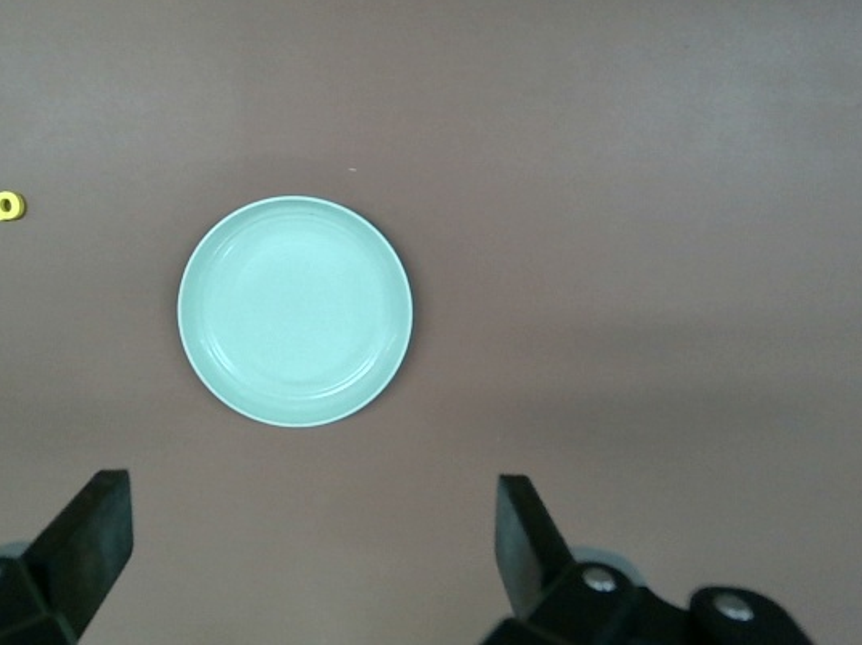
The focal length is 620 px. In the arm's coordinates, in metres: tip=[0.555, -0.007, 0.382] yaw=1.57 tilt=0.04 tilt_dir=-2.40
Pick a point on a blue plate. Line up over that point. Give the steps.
Blue plate: at (294, 296)
Where the gripper would land: (355, 293)
Gap right in the image ≈ -0.053 m
Gap up in the image ≈ -0.001 m
Image right, in the arm's axes = (cos(yaw), sin(yaw)) = (cos(1.57), sin(1.57)) = (0.001, 1.000)
Image up, in the arm's axes = (-sin(yaw), cos(yaw)) = (-1.000, 0.001)
Move = gap right × image right + gap up × image up = -0.053 × (0.001, 1.000) + (-0.001) × (-1.000, 0.001) = (0.001, -0.053) m
Goal = tip + move = (0.555, -0.007) + (0.001, -0.053) = (0.556, -0.060) m
Length of the move = √(0.001² + (-0.053)²) = 0.053 m
Lined up before moving (within 0.02 m)? 0.053 ≥ 0.02, so no
